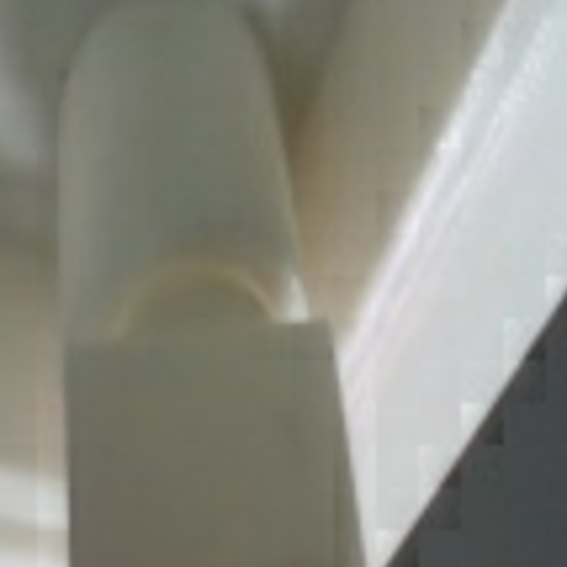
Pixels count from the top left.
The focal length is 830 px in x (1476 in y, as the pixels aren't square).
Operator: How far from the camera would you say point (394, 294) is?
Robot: Around 11.0 centimetres
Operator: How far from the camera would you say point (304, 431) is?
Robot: Around 9.4 centimetres
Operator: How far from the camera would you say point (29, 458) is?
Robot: Around 11.5 centimetres
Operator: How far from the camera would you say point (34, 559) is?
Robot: Around 12.4 centimetres
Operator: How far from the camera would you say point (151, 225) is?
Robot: Around 10.2 centimetres
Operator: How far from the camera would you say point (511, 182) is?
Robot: Around 10.5 centimetres
